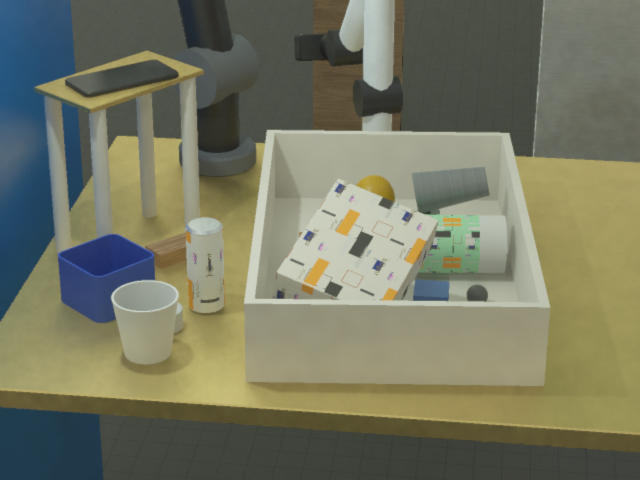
Q1. What's the camera's distance to the cup at (146,319) (metres)?
A1. about 2.08 m

Q2. How far is the phone at (121,78) from me, looking through this camera (metres)?
A2. about 2.32 m

Q3. Q: distance between the box at (356,249) and the point at (216,133) (metres)?
A3. about 0.62 m

Q4. Tell me if the box at (356,249) is beyond 3 m from the camera. Yes or no?
A4. no

Q5. What is the Euclidean distance between the phone at (121,78) and the cup at (146,319) (metres)?
A5. about 0.43 m

Q6. Depth estimate for the point at (85,479), please. [metres]
A6. about 3.08 m

